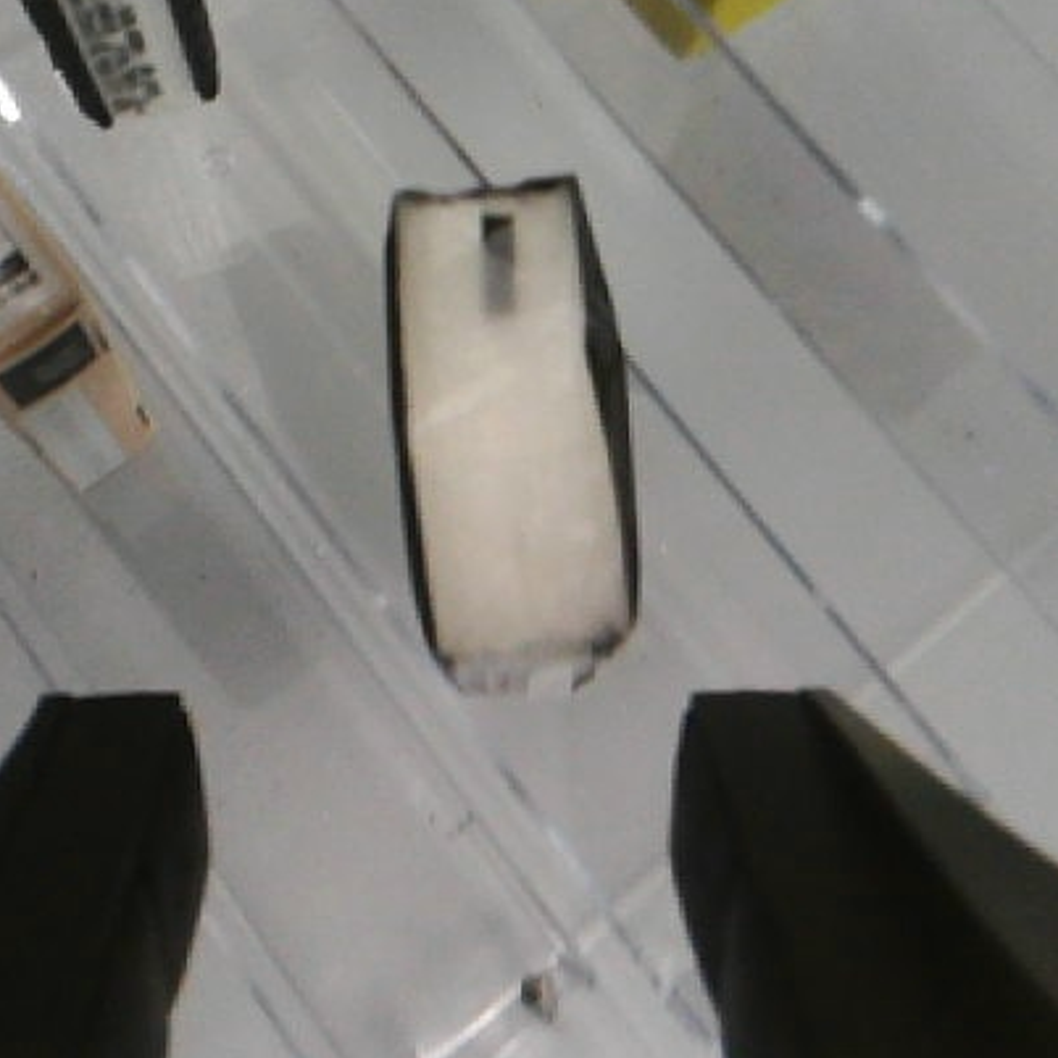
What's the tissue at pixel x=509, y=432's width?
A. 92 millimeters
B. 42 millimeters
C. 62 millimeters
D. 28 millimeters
D. 28 millimeters
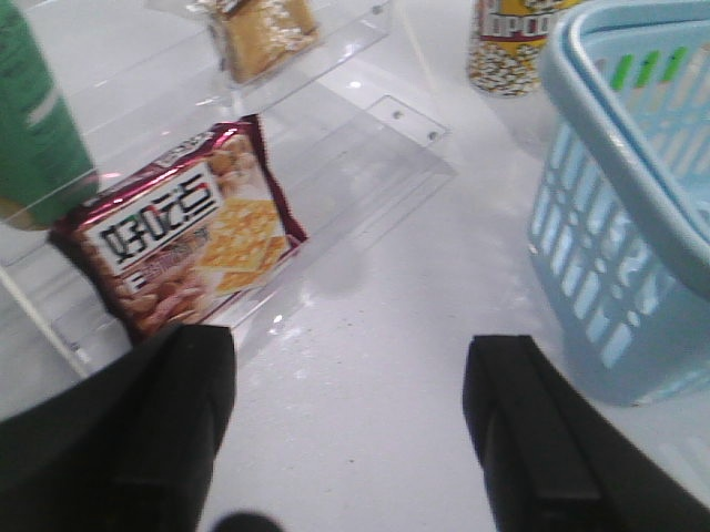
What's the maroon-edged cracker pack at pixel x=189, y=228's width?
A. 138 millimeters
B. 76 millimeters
A. 138 millimeters
